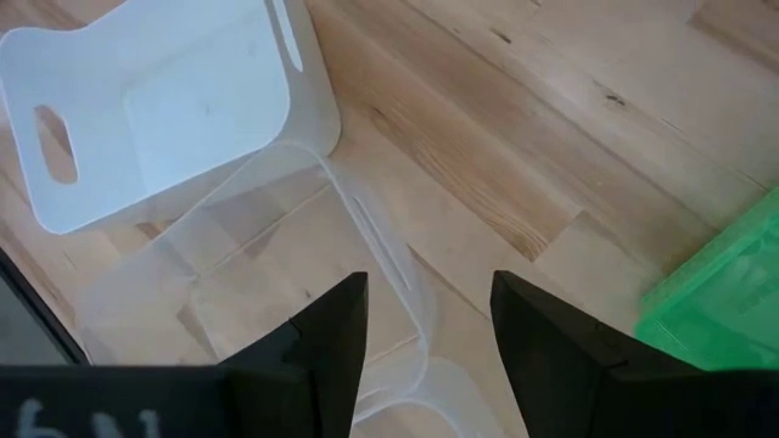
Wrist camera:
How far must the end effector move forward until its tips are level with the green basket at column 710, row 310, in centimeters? Roughly 8.9 cm.
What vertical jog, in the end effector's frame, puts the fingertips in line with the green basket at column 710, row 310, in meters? 0.065 m down.
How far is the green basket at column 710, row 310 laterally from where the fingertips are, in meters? 0.161 m to the right.
